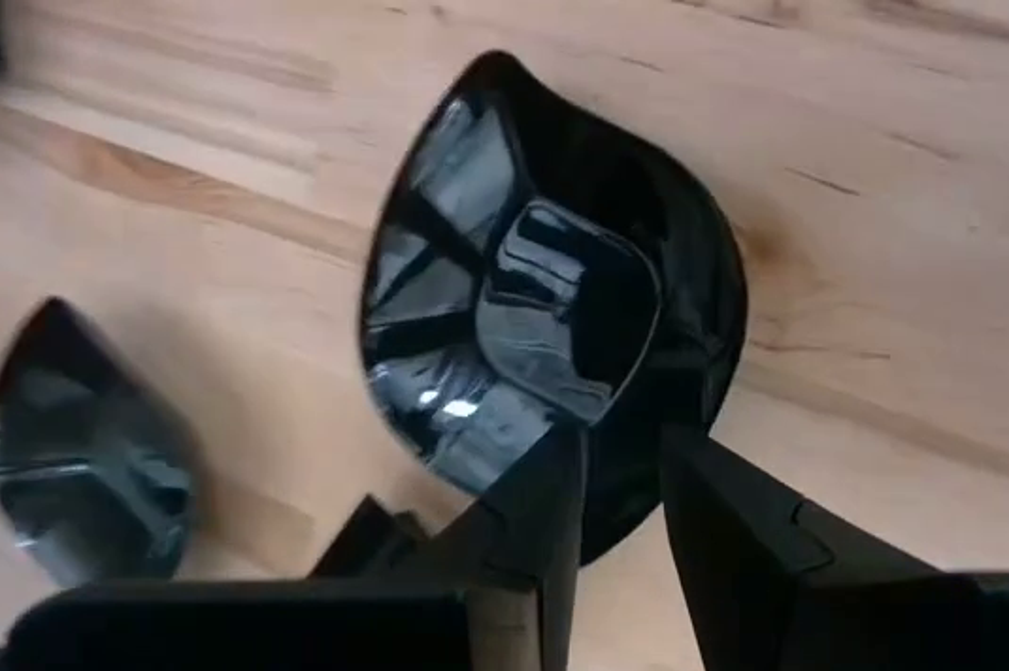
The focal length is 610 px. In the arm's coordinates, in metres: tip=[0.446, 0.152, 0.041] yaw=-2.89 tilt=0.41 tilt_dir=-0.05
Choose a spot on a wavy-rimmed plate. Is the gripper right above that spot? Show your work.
Wavy-rimmed plate: at (549, 340)
Spot straight below the gripper: (653, 413)
Error right in the image ≈ -0.021 m
Error up in the image ≈ 0.014 m
Image right, in the arm's axes = (cos(yaw), sin(yaw)) = (cos(-2.89), sin(-2.89)) = (-0.969, -0.249)
Image up, in the arm's axes = (-sin(yaw), cos(yaw)) = (0.249, -0.969)
Move = error right * image right + error up * image up = -0.021 * (-0.969, -0.249) + 0.014 * (0.249, -0.969) = (0.024, -0.008) m
New position = tip + move = (0.446, 0.152) + (0.024, -0.008) = (0.470, 0.144) m
Distance to move = sqrt(0.024^2 + (-0.008)^2) = 0.025 m
Lined up (within 0.02 m)? 0.025 >= 0.02, so no
